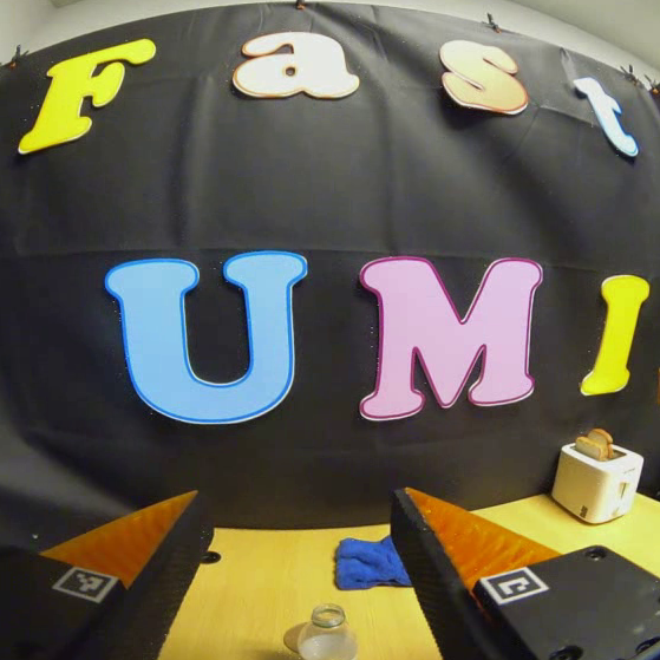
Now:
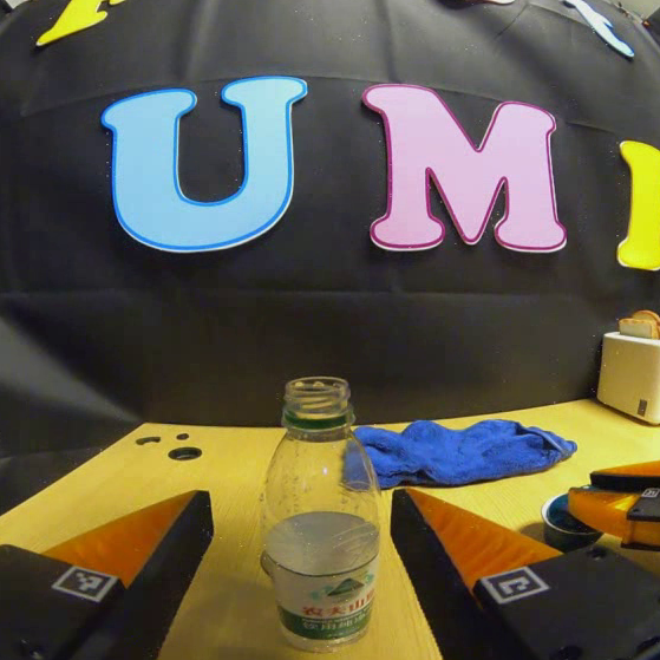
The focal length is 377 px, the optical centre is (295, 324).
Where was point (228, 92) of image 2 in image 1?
[230, 269]
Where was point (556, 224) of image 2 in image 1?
[526, 377]
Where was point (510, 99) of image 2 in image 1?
[502, 256]
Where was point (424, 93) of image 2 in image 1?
[419, 265]
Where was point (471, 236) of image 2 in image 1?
[447, 401]
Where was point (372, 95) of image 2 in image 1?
[369, 272]
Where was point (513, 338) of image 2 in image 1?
[474, 468]
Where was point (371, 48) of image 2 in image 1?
[371, 205]
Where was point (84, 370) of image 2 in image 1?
[113, 494]
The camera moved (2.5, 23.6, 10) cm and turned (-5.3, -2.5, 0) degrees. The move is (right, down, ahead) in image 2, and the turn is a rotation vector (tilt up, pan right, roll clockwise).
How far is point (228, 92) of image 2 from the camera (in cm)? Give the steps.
Match in image 1: (230, 269)
Lens distortion: too large to triangulate
Depth by eye ≈ 45.5 cm
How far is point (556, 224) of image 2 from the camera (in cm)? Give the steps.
Match in image 1: (526, 377)
Lens distortion: too large to triangulate
Depth by eye ≈ 48.7 cm
